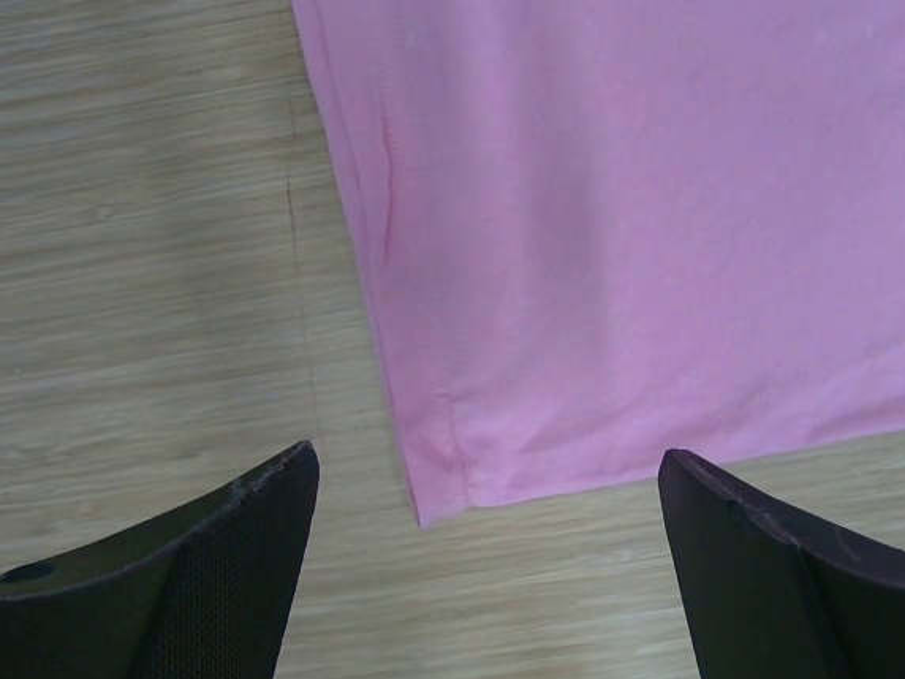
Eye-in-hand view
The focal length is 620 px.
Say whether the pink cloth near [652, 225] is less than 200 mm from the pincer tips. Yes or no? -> yes
